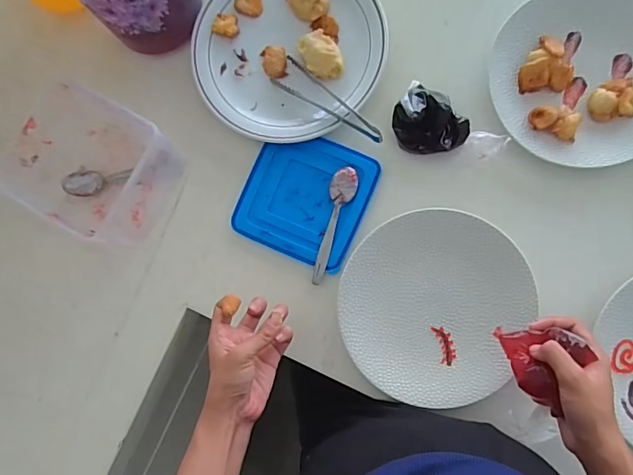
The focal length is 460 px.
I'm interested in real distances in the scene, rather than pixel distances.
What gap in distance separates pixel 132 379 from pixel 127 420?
0.045 metres

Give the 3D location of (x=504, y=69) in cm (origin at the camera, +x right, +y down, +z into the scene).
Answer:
(20.4, -17.9, 50.2)

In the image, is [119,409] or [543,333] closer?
[543,333]

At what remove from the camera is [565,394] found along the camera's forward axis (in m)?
0.366

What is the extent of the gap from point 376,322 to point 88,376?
33.4cm

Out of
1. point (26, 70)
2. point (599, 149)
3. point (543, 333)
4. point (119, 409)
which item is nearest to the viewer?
point (543, 333)

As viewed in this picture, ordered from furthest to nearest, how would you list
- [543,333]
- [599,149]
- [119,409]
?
[119,409] > [599,149] > [543,333]

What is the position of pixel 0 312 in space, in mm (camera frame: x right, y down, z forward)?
(-367, 90, 567)

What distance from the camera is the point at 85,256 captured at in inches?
21.73

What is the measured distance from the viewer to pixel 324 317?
506mm

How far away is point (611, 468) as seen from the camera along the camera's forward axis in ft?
1.098

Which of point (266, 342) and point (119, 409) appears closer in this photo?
point (266, 342)

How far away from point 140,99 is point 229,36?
129mm

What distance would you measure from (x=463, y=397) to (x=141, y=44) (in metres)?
0.526

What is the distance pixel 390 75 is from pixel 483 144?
0.136m

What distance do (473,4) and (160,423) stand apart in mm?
636

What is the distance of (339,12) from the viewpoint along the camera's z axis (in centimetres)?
55.8

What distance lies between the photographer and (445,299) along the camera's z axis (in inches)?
19.13

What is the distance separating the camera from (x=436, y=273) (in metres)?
0.490

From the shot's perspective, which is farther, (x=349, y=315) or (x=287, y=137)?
(x=287, y=137)

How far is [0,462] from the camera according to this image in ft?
1.802

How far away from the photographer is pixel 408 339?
48.1 centimetres

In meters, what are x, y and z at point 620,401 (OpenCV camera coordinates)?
(0.304, 0.164, 0.429)
